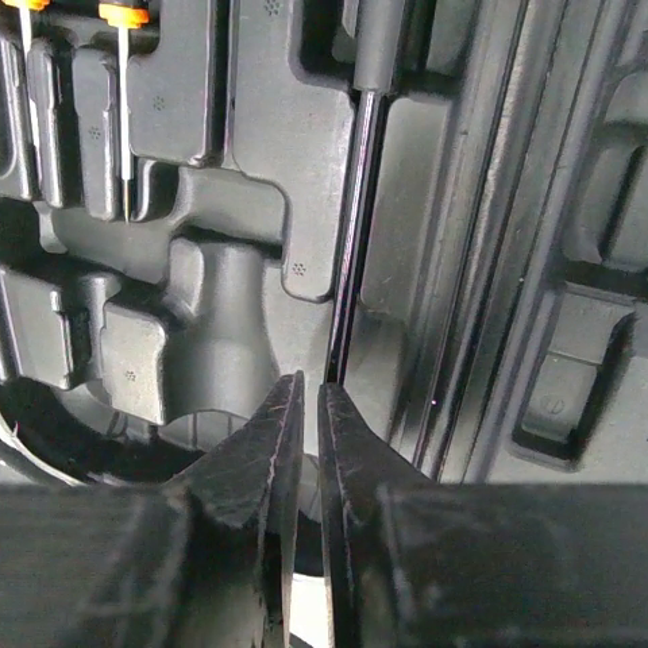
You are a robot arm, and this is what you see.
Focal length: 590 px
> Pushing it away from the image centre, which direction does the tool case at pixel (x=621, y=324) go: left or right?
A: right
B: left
A
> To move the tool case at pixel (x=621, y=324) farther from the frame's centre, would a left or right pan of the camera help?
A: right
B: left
B
